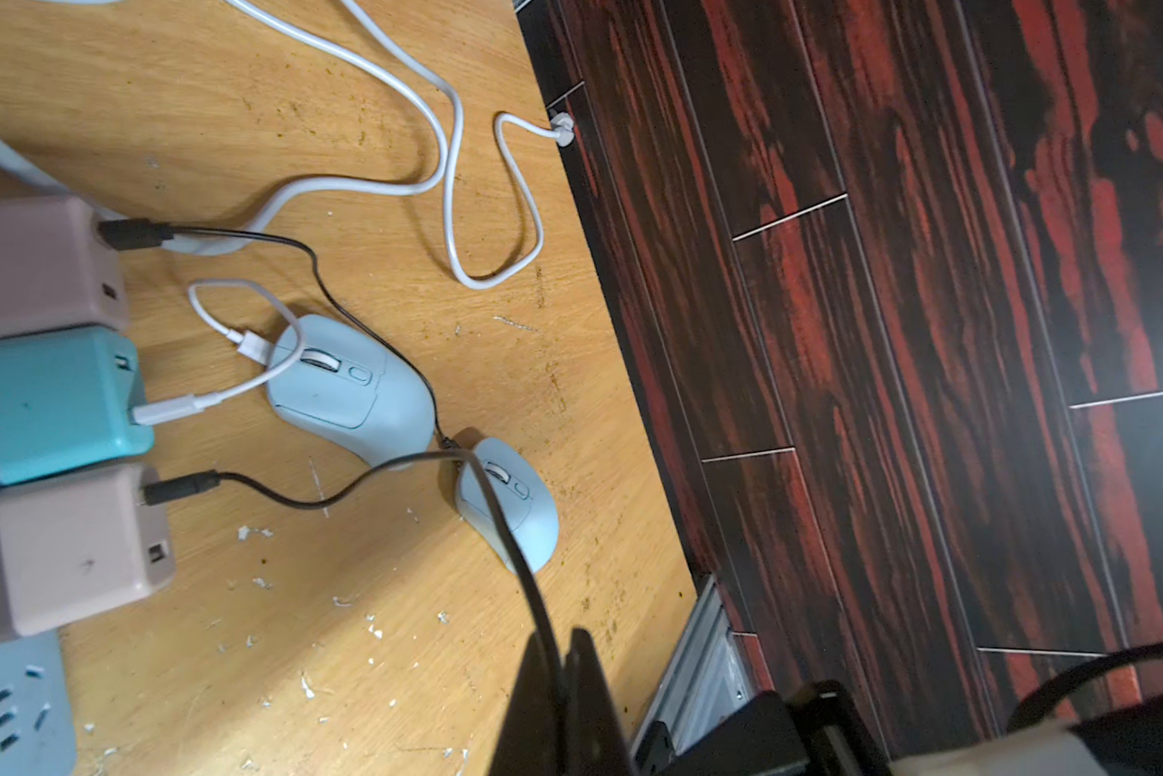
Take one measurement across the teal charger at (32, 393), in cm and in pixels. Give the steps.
Real span: about 3.9 cm
Endpoints: (21, 336), (49, 474)
Span in the image = sqrt((49 - 21)^2 + (474 - 336)^2) = 141 px
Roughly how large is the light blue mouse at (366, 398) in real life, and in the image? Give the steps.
Real span: about 8.5 cm
Endpoints: (298, 362), (432, 433)
Span in the image = sqrt((432 - 298)^2 + (433 - 362)^2) = 152 px
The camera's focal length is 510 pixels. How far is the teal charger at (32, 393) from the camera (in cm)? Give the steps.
Depth = focal length * real span / span in the image = 510 * 3.9 / 141 = 14.1 cm
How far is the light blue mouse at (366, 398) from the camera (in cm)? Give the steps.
Depth = focal length * real span / span in the image = 510 * 8.5 / 152 = 28.5 cm
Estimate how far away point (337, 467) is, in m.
0.29
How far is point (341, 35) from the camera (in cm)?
36.1
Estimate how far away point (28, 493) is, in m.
0.15
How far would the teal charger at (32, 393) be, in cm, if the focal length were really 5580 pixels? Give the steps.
Depth = focal length * real span / span in the image = 5580 * 3.9 / 141 = 154.3 cm
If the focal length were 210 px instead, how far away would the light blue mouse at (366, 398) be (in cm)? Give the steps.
Depth = focal length * real span / span in the image = 210 * 8.5 / 152 = 11.7 cm
